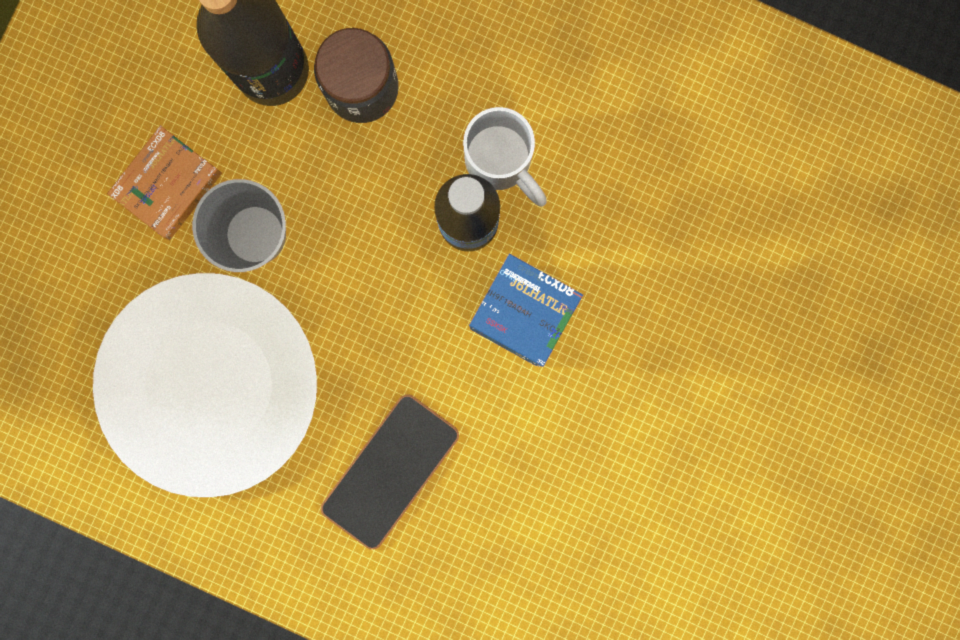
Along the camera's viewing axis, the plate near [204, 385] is 141 cm out.
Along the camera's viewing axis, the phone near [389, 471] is 140 cm out.
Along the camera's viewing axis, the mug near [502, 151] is 141 cm out.
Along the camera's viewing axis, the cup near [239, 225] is 141 cm out.
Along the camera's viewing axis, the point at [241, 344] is 141 cm out.
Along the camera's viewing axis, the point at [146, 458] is 139 cm out.
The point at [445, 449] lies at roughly 140 cm from the camera.
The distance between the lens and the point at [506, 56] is 142 cm.
